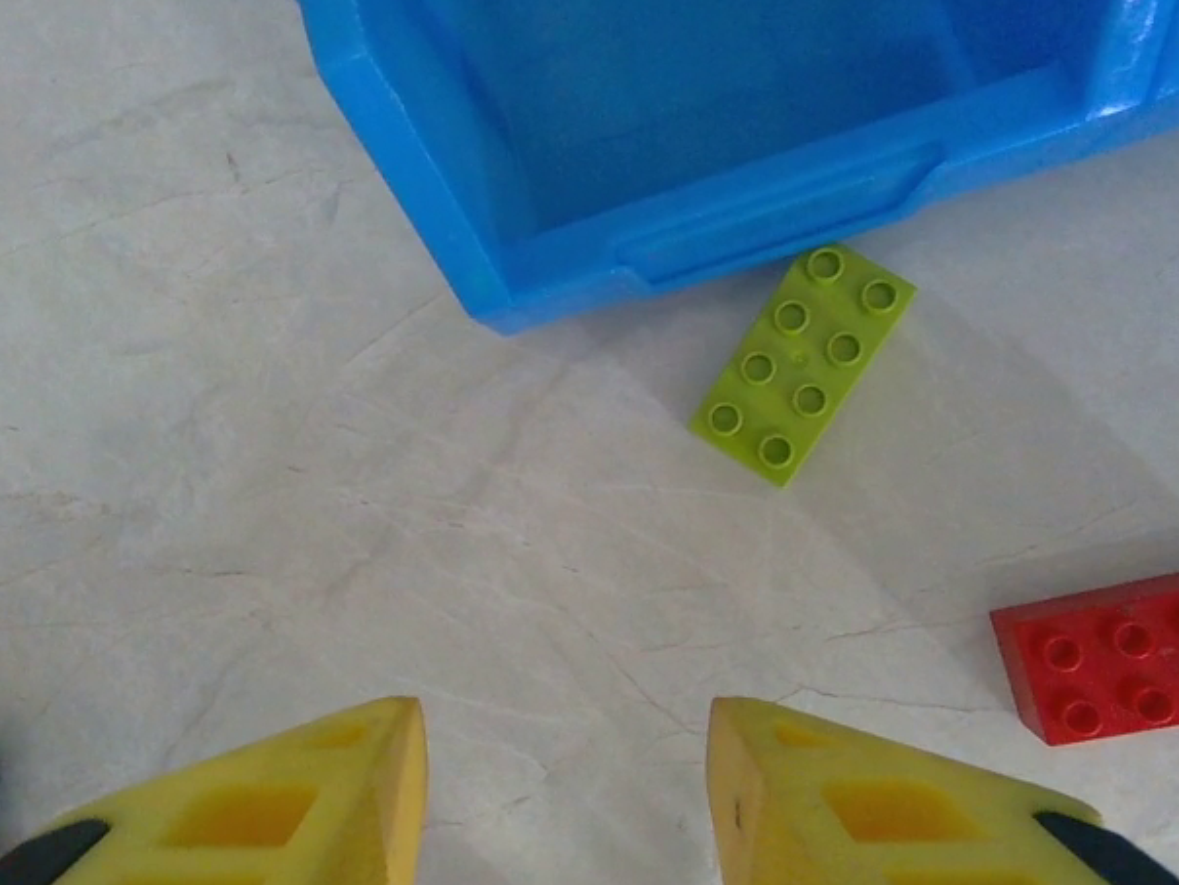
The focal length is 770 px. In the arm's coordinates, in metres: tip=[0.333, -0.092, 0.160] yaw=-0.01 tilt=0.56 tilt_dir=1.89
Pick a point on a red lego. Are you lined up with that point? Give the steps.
Red lego: at (1097, 661)
Going straight down, the gripper lands at: (654, 600)
Error right in the image: about 0.111 m
Error up in the image: about -0.011 m
Image right, in the arm's axes = (cos(yaw), sin(yaw)) = (cos(-0.01), sin(-0.01)) = (1.000, -0.010)
Image up, in the arm's axes = (-sin(yaw), cos(yaw)) = (0.010, 1.000)
Move = error right * image right + error up * image up = 0.111 * (1.000, -0.010) + (-0.011) * (0.010, 1.000) = (0.111, -0.012) m
Goal = tip + move = (0.333, -0.092) + (0.111, -0.012) = (0.444, -0.104) m
Distance to move = sqrt(0.111^2 + (-0.012)^2) = 0.112 m
Lined up (within 0.02 m)? 0.112 >= 0.02, so no
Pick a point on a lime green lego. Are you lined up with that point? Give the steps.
Lime green lego: at (818, 331)
Going straight down, the gripper lands at: (654, 600)
Error right in the image: about 0.047 m
Error up in the image: about 0.074 m
Image right, in the arm's axes = (cos(yaw), sin(yaw)) = (cos(-0.01), sin(-0.01)) = (1.000, -0.010)
Image up, in the arm's axes = (-sin(yaw), cos(yaw)) = (0.010, 1.000)
Move = error right * image right + error up * image up = 0.047 * (1.000, -0.010) + 0.074 * (0.010, 1.000) = (0.048, 0.074) m
Goal = tip + move = (0.333, -0.092) + (0.048, 0.074) = (0.381, -0.018) m
Distance to move = sqrt(0.048^2 + 0.074^2) = 0.088 m
Lined up (within 0.02 m)? 0.088 >= 0.02, so no
